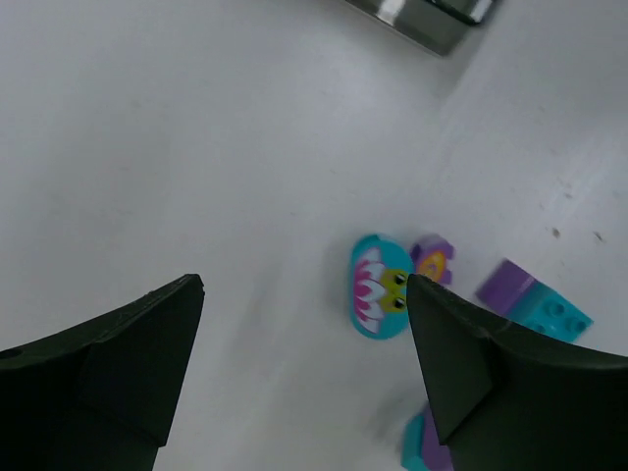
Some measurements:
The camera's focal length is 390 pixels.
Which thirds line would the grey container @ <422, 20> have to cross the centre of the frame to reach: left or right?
left
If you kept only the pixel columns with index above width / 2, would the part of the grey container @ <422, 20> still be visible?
yes
